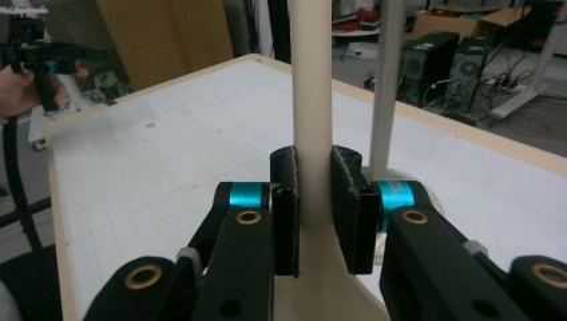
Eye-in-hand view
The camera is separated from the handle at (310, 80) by 9.6 cm.
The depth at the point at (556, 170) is 34.3 cm.
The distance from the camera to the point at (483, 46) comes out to 151.5 cm.
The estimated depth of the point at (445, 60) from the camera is 168.0 cm.
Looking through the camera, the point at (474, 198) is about 32.4 cm away.
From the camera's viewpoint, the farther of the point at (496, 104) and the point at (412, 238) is the point at (496, 104).
